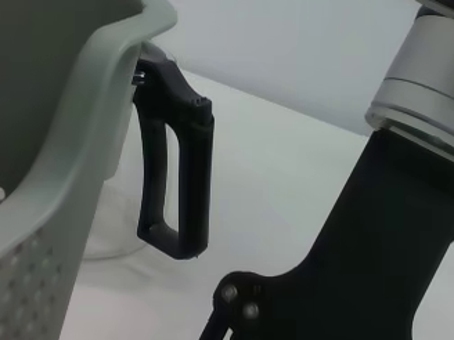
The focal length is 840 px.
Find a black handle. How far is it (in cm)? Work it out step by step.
Pixel: (165, 101)
Endpoints: (172, 60), (178, 259)
Span in pixels = √((178 - 172)² + (259 - 60)²) = 199 px
Real span ≈ 11.0 cm
Distance from the camera = focal length · real span / span in pixels = 840 · 11.0 / 199 = 46.4 cm
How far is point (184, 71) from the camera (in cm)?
88.2
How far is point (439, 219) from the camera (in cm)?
28.0
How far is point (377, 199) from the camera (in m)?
0.283
